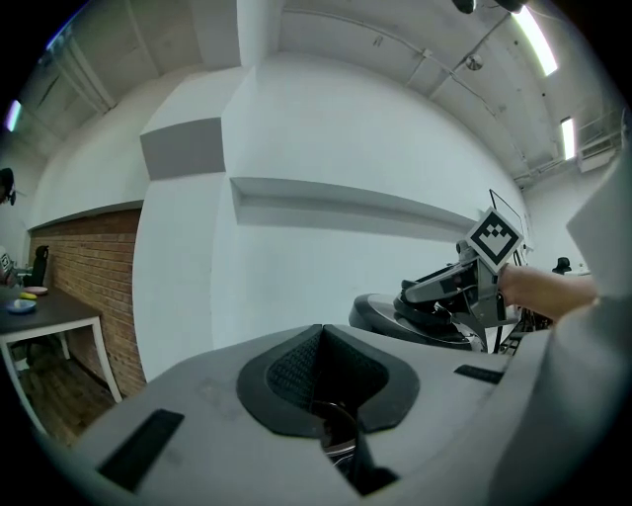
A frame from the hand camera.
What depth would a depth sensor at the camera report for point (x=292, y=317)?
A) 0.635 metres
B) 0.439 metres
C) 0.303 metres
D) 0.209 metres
A
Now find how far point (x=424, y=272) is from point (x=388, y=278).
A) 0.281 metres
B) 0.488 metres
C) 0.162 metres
A
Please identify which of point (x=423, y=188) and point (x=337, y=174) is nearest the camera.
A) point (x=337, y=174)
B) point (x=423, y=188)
A
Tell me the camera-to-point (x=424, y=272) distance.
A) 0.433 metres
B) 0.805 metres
B
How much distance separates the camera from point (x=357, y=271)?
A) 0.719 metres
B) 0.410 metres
A
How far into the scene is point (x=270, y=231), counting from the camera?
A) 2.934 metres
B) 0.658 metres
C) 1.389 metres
B
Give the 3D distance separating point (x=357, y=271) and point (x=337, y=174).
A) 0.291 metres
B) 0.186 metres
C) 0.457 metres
C
